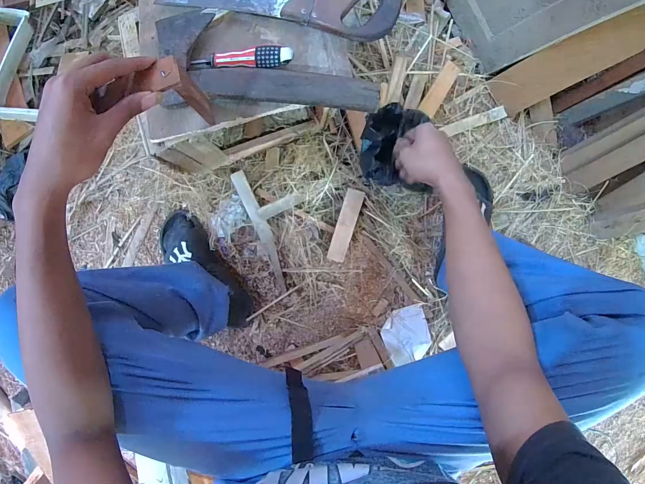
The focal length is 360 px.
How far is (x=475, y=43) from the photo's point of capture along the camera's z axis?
2.246 ft

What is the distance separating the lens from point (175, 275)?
1.736ft

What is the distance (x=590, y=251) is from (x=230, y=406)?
0.890 m

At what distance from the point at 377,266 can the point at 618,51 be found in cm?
70.1

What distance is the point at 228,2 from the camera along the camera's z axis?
40.2cm

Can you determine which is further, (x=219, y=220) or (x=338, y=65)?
(x=219, y=220)

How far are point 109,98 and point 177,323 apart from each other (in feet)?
1.231

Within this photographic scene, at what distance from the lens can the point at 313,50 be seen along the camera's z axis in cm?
42.8

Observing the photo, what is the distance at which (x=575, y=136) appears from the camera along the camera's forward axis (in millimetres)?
695

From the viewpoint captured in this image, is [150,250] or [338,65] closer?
[338,65]

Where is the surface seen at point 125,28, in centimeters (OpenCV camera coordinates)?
(-30.4, -31.8, 41.1)

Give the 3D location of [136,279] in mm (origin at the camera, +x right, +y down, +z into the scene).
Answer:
(-271, 57, 470)

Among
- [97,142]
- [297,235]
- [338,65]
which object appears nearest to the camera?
[97,142]

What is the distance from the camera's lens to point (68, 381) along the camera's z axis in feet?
0.699

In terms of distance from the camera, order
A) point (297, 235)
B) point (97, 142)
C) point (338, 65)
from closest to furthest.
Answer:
point (97, 142)
point (338, 65)
point (297, 235)

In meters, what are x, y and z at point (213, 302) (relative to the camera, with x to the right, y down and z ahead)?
(-0.188, 0.105, 0.593)

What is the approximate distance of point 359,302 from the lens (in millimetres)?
761

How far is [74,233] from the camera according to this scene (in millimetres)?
721

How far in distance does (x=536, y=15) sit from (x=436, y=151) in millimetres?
454

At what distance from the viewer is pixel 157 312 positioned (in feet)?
1.578

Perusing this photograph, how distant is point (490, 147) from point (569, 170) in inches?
8.09

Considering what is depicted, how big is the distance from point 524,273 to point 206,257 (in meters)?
0.580
